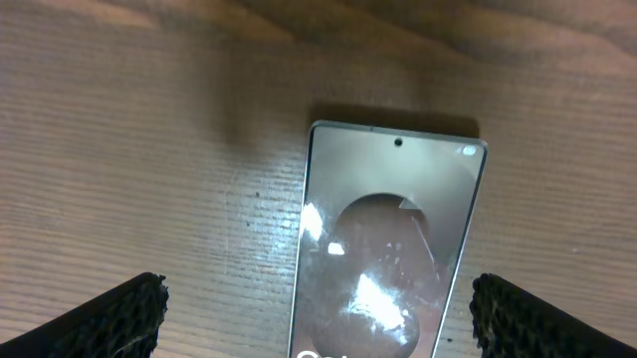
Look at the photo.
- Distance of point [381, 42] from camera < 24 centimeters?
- Yep.
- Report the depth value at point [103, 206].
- Approx. 16.5 centimeters.
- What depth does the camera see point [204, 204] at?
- Approx. 16.3 centimeters.
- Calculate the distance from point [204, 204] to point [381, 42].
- Approx. 11.3 centimeters.
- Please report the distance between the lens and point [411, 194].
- Approx. 14.6 centimeters.
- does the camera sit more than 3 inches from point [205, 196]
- Yep.
